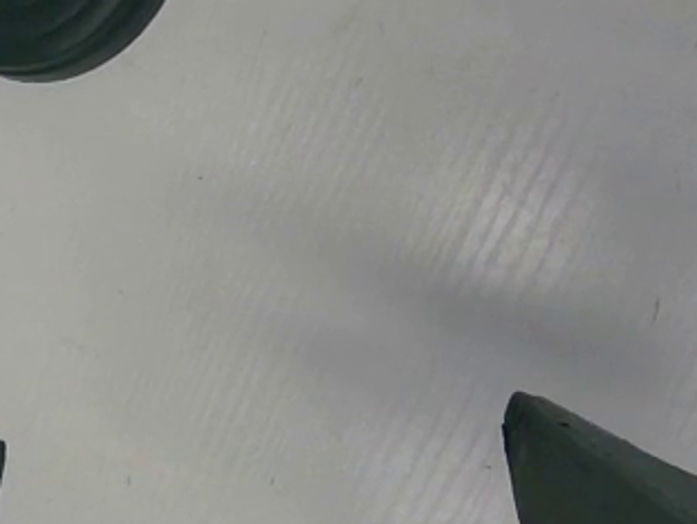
the spot at pixel 523,21 distance from viewpoint - 24.4 centimeters.
depth reading for the spot at pixel 444,357 - 25.1 centimeters.
the spot at pixel 409,41 depth estimate - 25.3 centimeters.
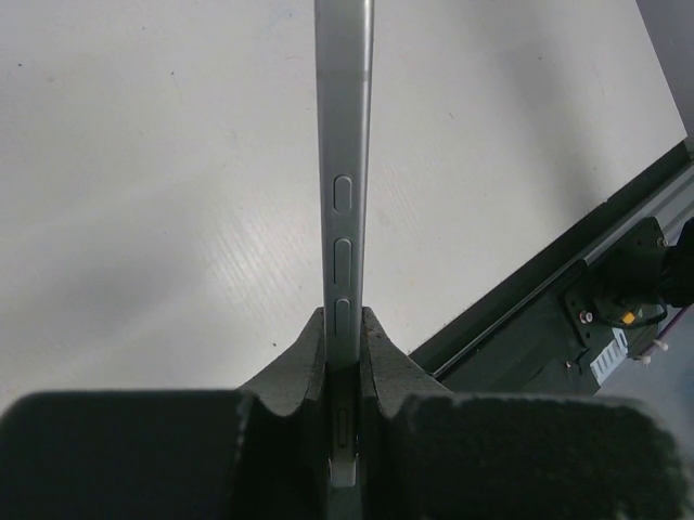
the spot at pixel 252,505 distance from viewpoint - 4.1 centimeters.
depth reading for the spot at pixel 653,102 - 55.0 centimeters.
the spot at pixel 498,200 depth estimate - 42.7 centimeters.
